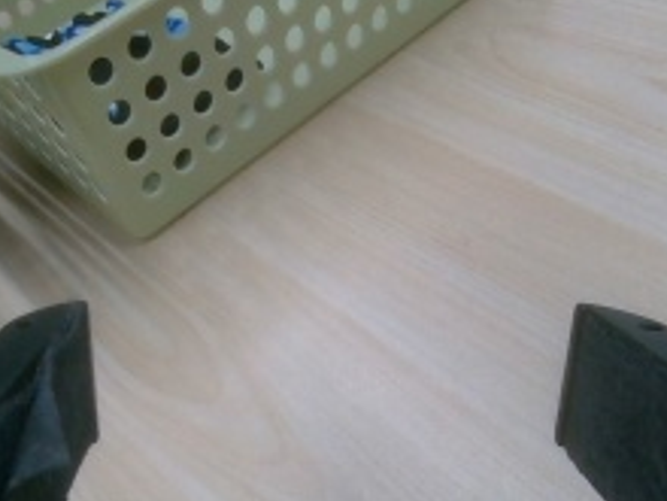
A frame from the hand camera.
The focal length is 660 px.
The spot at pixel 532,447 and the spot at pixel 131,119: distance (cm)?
Somewhere around 15.5 cm.

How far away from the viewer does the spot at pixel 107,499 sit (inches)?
I'd say 7.0 in.

